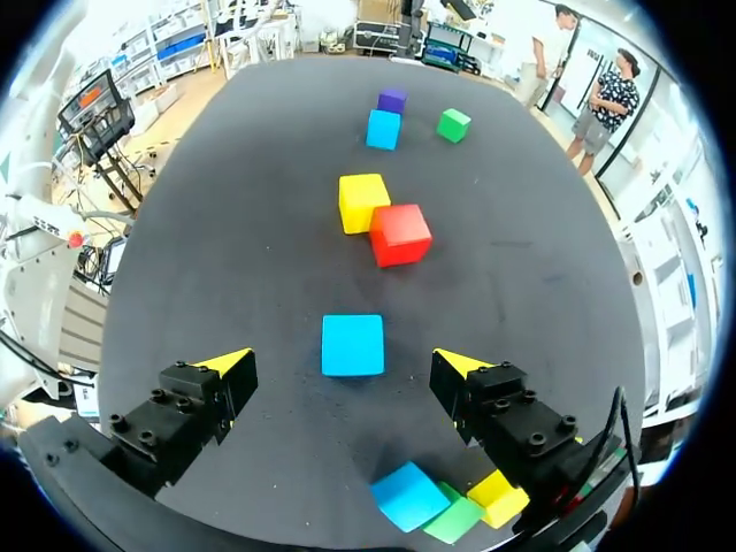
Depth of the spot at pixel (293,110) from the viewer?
25.4 cm

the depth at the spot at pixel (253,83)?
30.4 cm

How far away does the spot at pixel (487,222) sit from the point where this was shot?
19.2 cm

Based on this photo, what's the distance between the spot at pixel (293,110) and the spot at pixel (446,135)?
19.1 cm

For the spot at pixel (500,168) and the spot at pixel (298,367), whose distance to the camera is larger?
The spot at pixel (500,168)

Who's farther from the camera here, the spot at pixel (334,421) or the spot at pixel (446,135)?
The spot at pixel (446,135)

